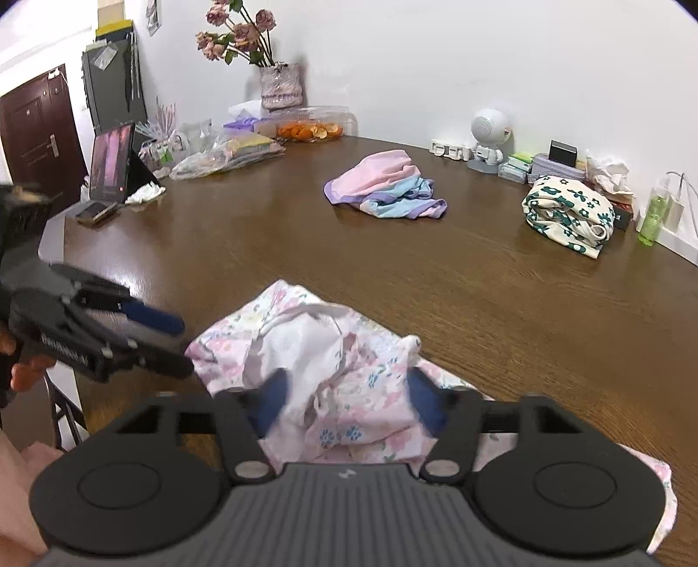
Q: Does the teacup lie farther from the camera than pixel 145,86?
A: I can't tell, because I don't see any teacup.
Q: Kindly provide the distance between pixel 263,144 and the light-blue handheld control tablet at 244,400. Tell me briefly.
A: I don't see any light-blue handheld control tablet in this image.
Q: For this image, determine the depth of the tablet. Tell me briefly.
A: Relative to the camera, the tablet sits at a depth of 602 mm.
